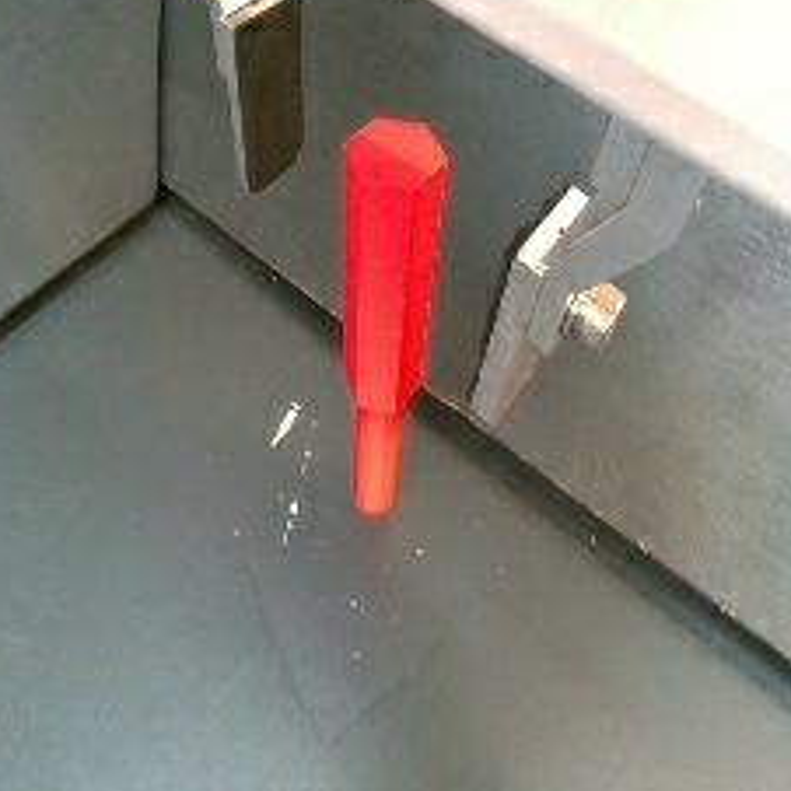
The red peg at (x=386, y=313) sits 13 centimetres from the camera.
Measured across, the red peg at (x=386, y=313) comes to 2 centimetres.
